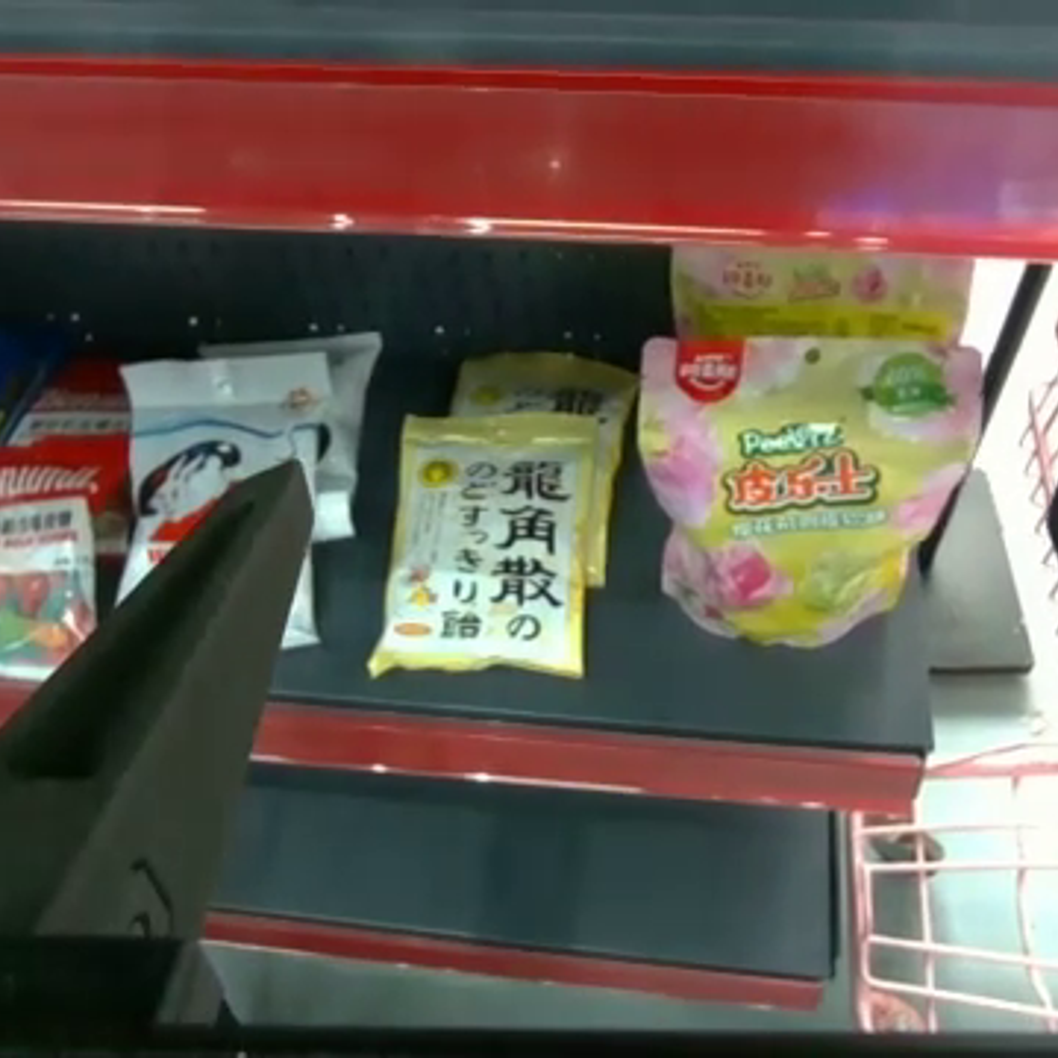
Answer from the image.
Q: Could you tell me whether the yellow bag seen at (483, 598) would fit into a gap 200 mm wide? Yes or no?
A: Yes.
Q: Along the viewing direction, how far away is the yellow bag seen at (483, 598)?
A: Roughly 607 mm.
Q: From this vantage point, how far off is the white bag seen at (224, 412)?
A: Roughly 652 mm.
